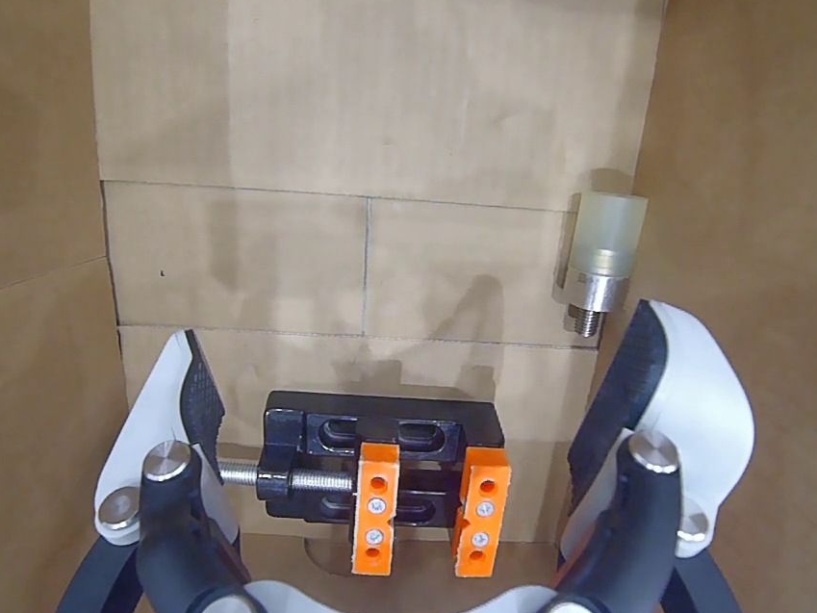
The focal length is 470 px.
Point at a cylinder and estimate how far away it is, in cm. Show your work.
Pixel: (604, 241)
Opposite edges: (585, 336), (615, 195)
Apparent size = √((615 - 585)² + (336 - 195)²) = 144 px
Actual size ≈ 6.0 cm
Depth = focal length · actual size / apparent size = 470 · 6.0 / 144 = 19.6 cm
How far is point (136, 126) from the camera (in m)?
0.18
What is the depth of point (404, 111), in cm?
18.6
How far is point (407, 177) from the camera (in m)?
0.19
